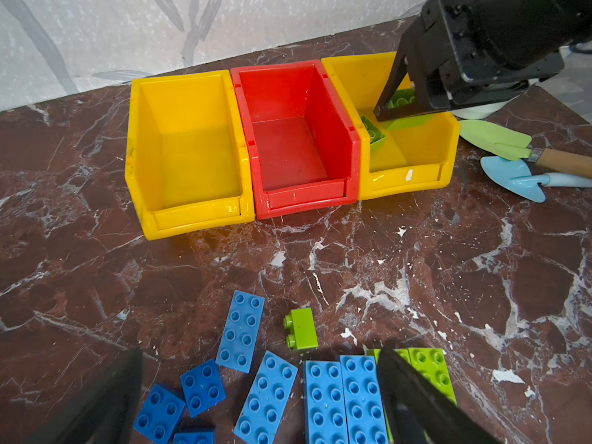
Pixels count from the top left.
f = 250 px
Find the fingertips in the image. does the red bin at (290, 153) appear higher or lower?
Higher
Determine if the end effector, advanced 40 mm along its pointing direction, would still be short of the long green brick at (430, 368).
Yep
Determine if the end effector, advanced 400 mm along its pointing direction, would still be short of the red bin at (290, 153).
Nope
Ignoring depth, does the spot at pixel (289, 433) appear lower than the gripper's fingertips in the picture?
Yep
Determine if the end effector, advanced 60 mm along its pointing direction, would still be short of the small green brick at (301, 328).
Yep
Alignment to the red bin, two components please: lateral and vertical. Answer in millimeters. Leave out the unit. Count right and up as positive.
(48, 8)
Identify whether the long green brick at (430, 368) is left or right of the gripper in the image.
right
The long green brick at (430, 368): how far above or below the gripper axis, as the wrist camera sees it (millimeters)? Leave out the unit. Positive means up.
-125
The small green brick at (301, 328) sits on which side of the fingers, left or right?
right
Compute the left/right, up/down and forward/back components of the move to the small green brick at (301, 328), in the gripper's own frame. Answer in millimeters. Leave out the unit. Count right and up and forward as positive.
(41, -98, 102)
